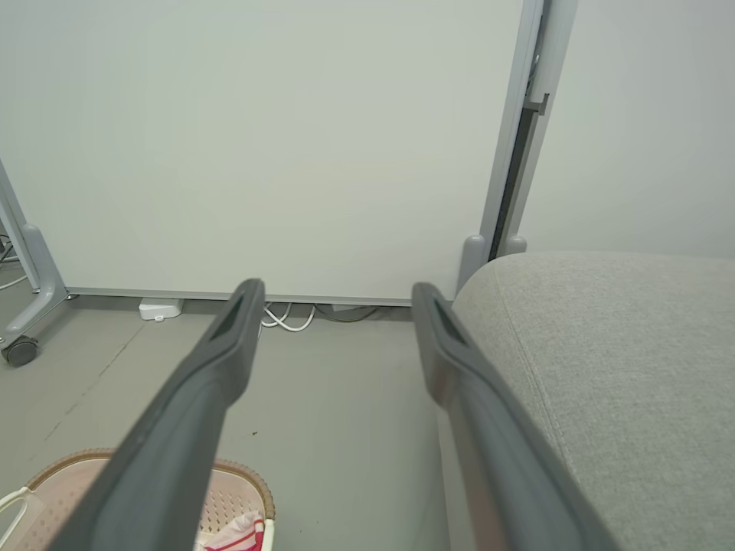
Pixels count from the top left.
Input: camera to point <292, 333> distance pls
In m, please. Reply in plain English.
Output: Around 0.837 m.
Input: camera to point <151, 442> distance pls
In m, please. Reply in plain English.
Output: Around 0.059 m.
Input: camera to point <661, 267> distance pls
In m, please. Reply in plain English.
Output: Around 0.420 m.
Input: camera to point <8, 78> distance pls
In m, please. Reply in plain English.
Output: Around 0.580 m.
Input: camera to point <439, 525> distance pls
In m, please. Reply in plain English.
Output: Around 0.512 m.
